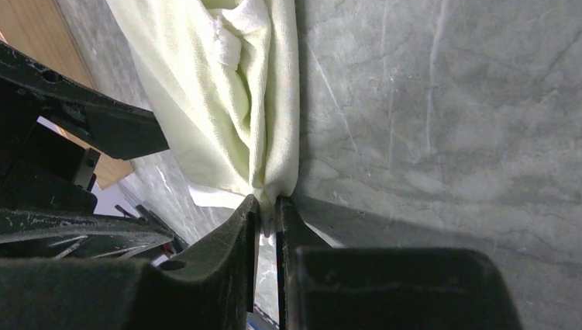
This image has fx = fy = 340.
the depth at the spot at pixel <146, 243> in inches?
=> Estimated at 6.3 inches.
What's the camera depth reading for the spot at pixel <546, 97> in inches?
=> The spot at pixel <546, 97> sits about 2.2 inches away.
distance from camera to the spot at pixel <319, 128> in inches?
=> About 4.2 inches.
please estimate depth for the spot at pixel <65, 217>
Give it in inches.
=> The spot at pixel <65, 217> sits about 5.7 inches away.
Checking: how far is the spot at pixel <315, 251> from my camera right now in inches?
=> Depth: 1.4 inches.
